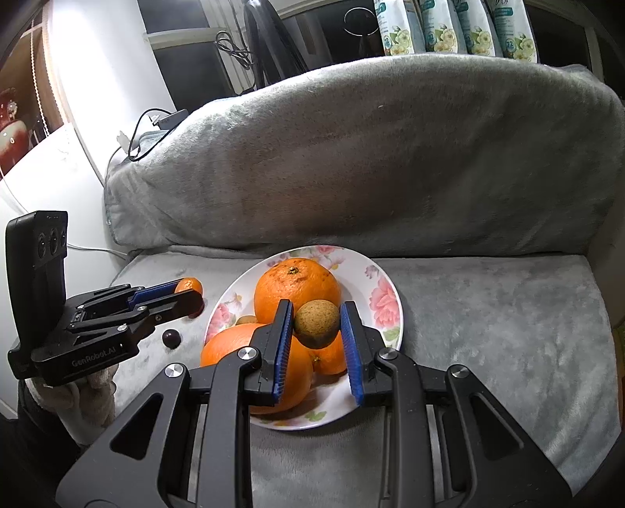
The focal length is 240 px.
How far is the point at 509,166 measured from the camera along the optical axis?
0.141 meters

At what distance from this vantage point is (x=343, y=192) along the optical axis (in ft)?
0.697

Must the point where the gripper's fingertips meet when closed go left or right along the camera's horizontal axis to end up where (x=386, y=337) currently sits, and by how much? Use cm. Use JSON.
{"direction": "right", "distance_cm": 5.2}

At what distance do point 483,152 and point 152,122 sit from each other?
0.487 meters

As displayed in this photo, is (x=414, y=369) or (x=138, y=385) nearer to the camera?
(x=414, y=369)

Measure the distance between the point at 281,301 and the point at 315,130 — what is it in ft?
0.456

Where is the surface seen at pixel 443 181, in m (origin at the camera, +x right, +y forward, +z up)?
(0.110, 0.178, 0.055)

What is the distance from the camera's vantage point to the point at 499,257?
195 millimetres

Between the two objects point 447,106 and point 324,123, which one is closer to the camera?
point 447,106

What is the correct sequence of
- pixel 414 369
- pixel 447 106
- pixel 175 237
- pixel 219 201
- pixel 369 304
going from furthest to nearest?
pixel 175 237 > pixel 219 201 > pixel 369 304 > pixel 447 106 > pixel 414 369

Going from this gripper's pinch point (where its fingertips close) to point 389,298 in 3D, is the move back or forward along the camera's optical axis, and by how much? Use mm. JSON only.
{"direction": "forward", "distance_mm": 52}

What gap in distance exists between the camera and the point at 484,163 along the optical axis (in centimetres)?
15.2

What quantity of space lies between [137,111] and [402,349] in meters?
0.739

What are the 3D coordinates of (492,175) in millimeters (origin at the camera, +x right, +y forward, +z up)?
(149, 154, 60)

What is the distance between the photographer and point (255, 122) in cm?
18.9

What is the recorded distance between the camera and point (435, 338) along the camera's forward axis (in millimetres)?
168

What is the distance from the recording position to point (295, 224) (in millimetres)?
255

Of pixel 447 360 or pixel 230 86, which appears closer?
pixel 447 360

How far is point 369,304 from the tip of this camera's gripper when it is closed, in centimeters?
8.1

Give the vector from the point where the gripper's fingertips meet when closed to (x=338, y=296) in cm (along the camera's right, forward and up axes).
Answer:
(1.9, 6.7, -0.5)

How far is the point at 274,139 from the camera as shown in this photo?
19.4 cm

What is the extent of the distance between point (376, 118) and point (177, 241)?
1.279 ft

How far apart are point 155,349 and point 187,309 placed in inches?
6.71

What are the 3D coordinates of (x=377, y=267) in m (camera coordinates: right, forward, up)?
(0.055, 0.204, -0.018)

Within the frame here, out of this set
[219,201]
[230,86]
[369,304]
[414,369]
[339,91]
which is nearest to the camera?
[414,369]

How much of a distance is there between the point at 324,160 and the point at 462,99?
0.126 meters

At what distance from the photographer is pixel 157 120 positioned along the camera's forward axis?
32.7 cm
